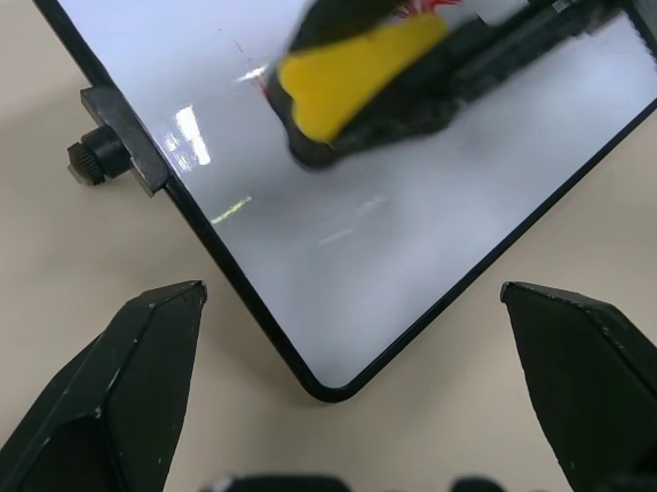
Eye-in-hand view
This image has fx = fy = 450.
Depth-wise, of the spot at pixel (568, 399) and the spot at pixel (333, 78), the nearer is the spot at pixel (568, 399).
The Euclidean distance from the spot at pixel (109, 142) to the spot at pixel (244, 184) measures 3.9 cm.
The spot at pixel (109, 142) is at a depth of 12.0 cm.
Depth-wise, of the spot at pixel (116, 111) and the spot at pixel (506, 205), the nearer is the spot at pixel (116, 111).
